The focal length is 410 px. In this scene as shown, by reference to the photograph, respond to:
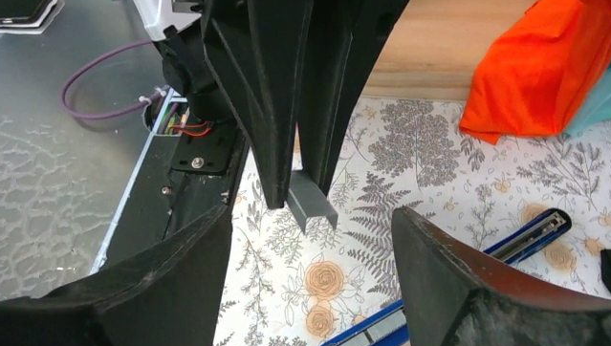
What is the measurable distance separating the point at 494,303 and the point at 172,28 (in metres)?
0.412

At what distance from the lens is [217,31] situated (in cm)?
16.0

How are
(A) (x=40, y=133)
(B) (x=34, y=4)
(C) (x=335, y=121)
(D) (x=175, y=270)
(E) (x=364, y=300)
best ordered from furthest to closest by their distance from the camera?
(B) (x=34, y=4)
(A) (x=40, y=133)
(E) (x=364, y=300)
(C) (x=335, y=121)
(D) (x=175, y=270)

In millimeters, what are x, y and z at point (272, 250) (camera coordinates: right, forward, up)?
(-36, 444, -83)

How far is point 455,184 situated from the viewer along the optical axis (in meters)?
0.465

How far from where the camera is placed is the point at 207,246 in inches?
4.54

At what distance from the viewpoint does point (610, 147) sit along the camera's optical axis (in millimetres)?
471

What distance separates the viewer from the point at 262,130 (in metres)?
0.158

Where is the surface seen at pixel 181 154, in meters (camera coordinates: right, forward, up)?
(-0.153, 0.512, 0.023)

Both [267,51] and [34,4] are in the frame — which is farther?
[34,4]

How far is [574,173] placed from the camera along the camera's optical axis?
45.8 cm

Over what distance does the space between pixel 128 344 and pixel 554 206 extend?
0.444 meters

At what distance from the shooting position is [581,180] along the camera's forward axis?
453mm

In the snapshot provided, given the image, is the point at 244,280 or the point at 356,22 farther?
the point at 244,280

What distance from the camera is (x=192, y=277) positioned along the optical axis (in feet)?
0.332

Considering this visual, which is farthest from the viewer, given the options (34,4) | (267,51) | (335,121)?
(34,4)

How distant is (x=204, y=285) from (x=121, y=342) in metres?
0.046

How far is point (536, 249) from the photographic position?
401mm

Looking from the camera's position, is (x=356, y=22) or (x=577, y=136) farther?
(x=577, y=136)

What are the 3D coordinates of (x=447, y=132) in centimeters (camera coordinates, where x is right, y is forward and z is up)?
(17.5, 50.4, 5.0)

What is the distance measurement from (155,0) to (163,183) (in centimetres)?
20.8

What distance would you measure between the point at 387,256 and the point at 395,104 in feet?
0.683

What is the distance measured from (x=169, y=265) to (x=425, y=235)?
6.4 centimetres
